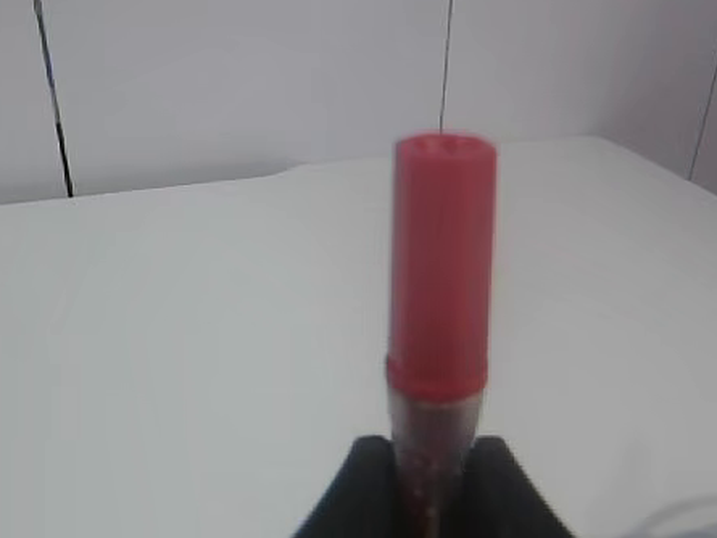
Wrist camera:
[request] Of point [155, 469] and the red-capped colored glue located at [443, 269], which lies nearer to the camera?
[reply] Should be the red-capped colored glue located at [443, 269].
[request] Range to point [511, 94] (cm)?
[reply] It's 90.2 cm away.
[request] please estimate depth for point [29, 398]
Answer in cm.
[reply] Depth: 50.9 cm.
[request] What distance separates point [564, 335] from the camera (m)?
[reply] About 0.586 m from the camera.
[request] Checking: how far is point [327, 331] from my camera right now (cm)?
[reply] 58.1 cm from the camera.
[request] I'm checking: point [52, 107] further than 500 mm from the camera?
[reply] yes
